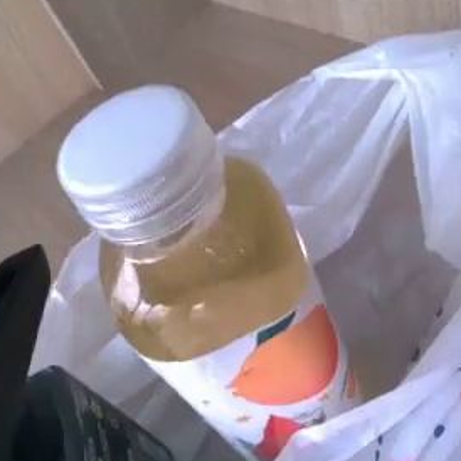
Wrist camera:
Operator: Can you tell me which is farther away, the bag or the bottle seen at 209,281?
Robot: The bag.
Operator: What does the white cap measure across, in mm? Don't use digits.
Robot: Thirty-eight millimetres.
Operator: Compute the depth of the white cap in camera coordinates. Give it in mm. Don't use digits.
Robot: One hundred thirty-six millimetres.
